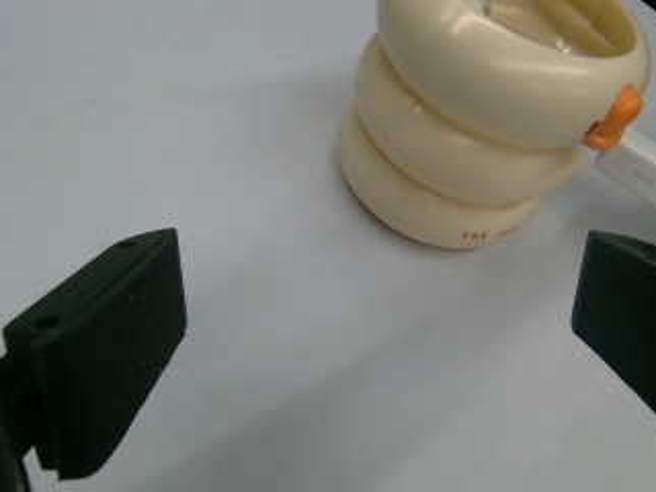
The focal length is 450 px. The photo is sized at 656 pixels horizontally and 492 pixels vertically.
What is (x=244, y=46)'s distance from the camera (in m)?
0.261

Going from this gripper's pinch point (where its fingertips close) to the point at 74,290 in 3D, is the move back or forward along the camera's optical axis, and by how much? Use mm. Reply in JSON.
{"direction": "back", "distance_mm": 39}

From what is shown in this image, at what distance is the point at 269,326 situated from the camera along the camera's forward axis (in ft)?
0.557

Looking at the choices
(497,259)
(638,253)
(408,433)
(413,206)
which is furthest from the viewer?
(497,259)

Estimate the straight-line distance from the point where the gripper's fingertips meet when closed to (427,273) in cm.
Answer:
9.3

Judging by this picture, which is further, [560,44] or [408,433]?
[560,44]

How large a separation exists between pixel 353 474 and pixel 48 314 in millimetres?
116

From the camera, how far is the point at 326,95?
25.2 cm

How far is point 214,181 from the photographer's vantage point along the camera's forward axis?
0.663 ft

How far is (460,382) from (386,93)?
0.378 feet

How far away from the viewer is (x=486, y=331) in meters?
0.188

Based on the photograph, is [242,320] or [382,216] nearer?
[242,320]

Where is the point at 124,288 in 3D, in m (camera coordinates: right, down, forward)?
(-0.033, 0.007, 0.075)

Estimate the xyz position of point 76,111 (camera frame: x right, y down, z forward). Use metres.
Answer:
(-0.115, -0.062, 0.209)

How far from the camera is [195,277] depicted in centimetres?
17.5

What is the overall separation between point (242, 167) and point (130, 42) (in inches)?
4.07

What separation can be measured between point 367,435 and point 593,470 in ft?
0.297

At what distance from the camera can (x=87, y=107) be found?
21.1 centimetres

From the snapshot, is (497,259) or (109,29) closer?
(497,259)

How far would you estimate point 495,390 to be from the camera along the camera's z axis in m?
0.174

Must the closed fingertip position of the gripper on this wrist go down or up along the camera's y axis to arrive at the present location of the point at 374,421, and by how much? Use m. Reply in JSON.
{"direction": "down", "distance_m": 0.061}

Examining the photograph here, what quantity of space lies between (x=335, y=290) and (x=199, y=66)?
14.7cm

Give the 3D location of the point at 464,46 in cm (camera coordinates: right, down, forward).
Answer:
(4.2, -6.1, 13.4)

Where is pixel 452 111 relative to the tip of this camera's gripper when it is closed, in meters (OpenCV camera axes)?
(0.026, -0.047, 0.036)

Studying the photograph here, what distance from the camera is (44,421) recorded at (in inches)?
2.46

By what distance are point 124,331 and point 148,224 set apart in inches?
4.68

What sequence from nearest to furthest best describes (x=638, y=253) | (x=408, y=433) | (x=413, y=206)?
1. (x=638, y=253)
2. (x=408, y=433)
3. (x=413, y=206)
